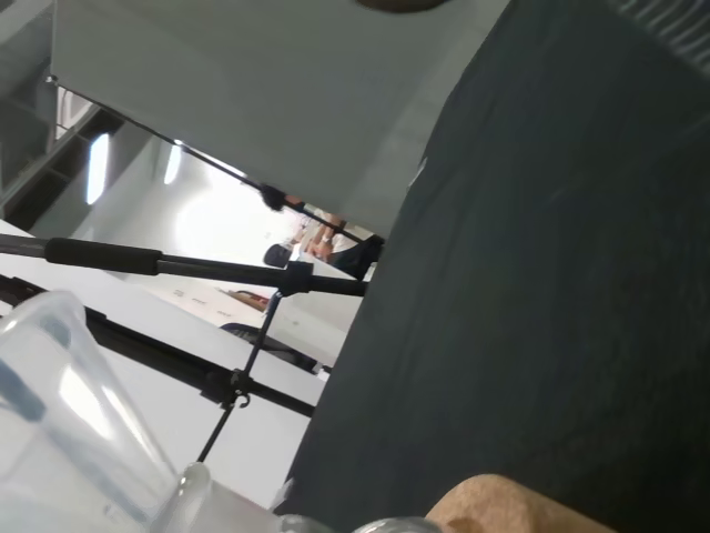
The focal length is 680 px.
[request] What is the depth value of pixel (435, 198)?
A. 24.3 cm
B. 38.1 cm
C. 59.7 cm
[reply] C. 59.7 cm
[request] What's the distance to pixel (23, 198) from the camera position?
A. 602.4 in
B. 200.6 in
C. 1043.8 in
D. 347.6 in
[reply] B. 200.6 in
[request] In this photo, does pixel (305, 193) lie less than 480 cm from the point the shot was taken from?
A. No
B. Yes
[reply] B. Yes
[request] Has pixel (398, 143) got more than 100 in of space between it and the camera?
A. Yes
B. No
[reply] B. No
